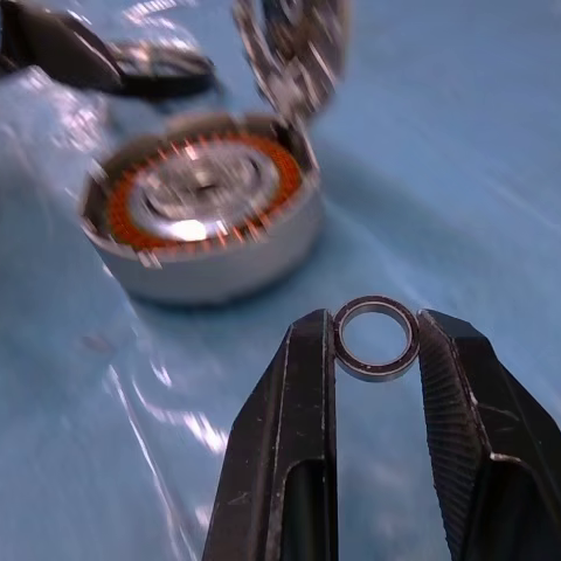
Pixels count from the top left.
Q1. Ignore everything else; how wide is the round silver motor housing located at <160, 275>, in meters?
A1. 0.086

